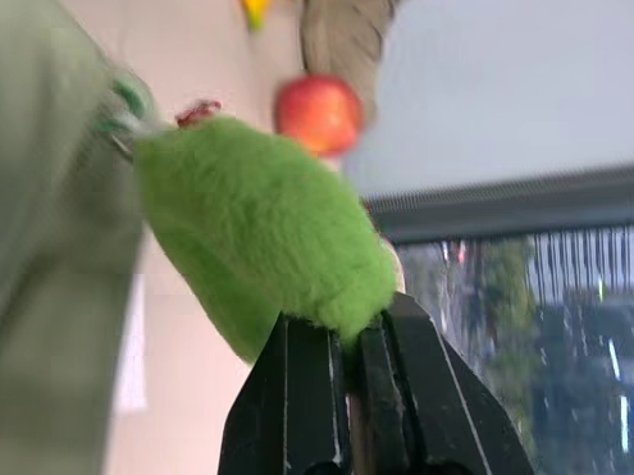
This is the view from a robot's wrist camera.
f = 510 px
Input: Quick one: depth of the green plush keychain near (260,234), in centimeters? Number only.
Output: 7.7
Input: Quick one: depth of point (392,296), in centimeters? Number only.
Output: 8.0
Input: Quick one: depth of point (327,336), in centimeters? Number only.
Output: 7.1
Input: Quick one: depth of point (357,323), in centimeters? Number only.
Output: 7.4
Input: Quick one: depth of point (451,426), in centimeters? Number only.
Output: 6.2
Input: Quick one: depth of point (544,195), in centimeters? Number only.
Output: 65.0
